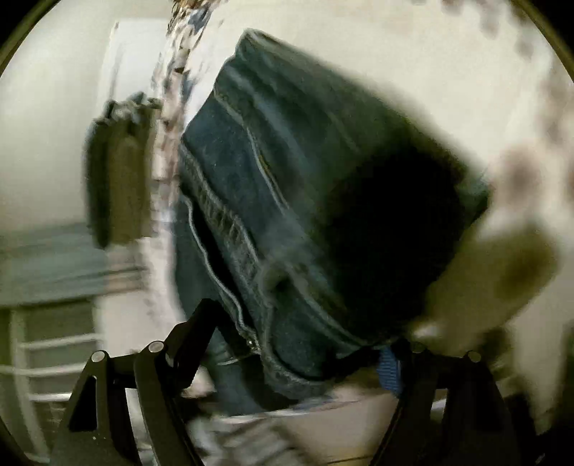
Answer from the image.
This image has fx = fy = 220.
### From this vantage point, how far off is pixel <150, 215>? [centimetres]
The camera is 48.2 cm from pixel <150, 215>.

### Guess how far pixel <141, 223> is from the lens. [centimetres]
Estimated at 47.8 cm.

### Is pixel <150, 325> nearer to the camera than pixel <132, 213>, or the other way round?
Pixel <132, 213> sits closer.

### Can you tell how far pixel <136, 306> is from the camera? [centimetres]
Around 158.2 cm.

